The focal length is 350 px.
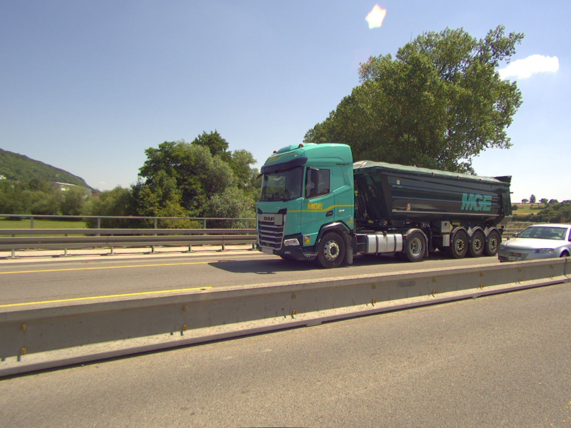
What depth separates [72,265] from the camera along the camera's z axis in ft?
29.9

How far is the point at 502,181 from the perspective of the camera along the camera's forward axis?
15.6 meters

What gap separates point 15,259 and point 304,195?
825 cm

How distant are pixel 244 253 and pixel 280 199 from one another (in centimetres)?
318

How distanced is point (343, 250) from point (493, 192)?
888cm

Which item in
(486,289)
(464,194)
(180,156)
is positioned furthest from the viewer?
(180,156)

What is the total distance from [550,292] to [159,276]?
8310 mm

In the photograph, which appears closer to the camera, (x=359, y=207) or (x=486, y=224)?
(x=359, y=207)

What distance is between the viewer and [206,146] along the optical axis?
57.7m

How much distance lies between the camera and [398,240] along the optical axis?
12111 millimetres

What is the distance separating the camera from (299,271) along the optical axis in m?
9.14

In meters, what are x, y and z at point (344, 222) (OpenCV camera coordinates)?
(1.78, 0.26, 10.69)

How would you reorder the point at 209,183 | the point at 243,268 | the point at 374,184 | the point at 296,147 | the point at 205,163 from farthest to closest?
the point at 209,183
the point at 205,163
the point at 374,184
the point at 296,147
the point at 243,268

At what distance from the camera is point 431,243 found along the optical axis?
13.7 m

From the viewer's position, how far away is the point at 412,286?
6.12 meters

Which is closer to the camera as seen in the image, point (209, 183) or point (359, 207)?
point (359, 207)

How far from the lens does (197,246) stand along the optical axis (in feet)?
45.0

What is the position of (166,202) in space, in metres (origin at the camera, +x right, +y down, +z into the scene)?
(-16.16, -1.57, 47.30)

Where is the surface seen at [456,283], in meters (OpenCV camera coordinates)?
(3.25, 1.28, 6.76)

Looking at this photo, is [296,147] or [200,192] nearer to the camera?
[296,147]

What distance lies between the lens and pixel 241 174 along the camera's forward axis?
256 feet

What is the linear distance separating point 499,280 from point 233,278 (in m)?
5.81

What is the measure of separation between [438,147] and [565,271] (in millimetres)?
30857
